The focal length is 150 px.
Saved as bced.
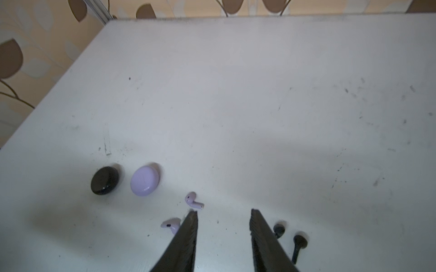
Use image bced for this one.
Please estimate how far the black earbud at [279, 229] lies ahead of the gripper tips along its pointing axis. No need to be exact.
0.07 meters
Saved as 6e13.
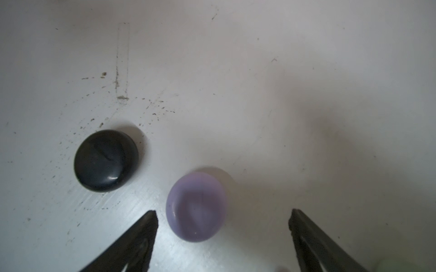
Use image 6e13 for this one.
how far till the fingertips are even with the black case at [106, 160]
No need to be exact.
0.04 meters
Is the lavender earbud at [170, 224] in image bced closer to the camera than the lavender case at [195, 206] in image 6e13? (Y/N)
N
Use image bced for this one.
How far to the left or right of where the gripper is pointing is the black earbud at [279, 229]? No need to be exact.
right 0.08 meters
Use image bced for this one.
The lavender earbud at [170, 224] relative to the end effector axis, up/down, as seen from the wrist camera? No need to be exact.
down 0.15 meters
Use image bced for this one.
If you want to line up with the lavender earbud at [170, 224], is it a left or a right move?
left
